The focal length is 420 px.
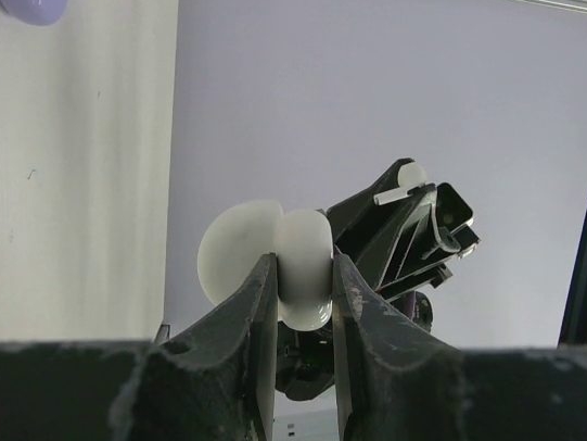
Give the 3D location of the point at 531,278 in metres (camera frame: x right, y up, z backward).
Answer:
(0.553, -0.135, -0.962)

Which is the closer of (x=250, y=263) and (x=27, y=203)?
(x=250, y=263)

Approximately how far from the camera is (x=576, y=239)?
0.956m

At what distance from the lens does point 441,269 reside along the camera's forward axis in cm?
32.1

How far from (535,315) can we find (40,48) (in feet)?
3.568

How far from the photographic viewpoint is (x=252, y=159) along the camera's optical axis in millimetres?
818

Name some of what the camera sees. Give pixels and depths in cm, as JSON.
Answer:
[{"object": "case", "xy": [283, 261], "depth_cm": 13.9}]

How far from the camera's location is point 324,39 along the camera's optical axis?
784mm

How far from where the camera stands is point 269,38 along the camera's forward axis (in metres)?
0.772

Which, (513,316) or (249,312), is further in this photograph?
(513,316)

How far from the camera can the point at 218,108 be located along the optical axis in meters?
0.789

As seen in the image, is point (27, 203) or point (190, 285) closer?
point (27, 203)

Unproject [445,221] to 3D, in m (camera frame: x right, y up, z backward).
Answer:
(0.130, 0.000, -0.357)

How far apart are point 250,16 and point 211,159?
270mm

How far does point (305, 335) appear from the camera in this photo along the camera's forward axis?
37.6cm

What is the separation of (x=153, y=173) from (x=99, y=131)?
9.60 inches

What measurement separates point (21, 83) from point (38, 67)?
2.2 centimetres

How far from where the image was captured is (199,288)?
0.864 metres
